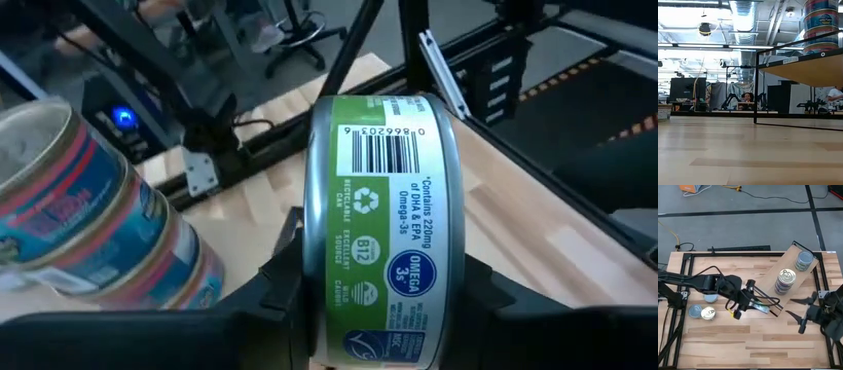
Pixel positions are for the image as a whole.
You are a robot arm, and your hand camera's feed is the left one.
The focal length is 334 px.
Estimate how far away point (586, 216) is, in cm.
38.3
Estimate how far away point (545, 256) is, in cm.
36.7
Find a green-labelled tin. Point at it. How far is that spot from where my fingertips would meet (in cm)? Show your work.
Where the fingertips would meet: at (363, 246), depth ≈ 11.0 cm
Green-labelled tin: at (386, 226), depth ≈ 6.4 cm
Ahead = object depth − fingertip depth = 6.4 − 11.0 = -4.6 cm
Right of the fingertips ≈ 0.0 cm
Down from the fingertips ≈ -1.2 cm
Distance = √(ahead² + right² + down²) = √((-4.6)² + 0.0² + (-1.2)²) = 4.8 cm
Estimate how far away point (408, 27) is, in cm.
51.9
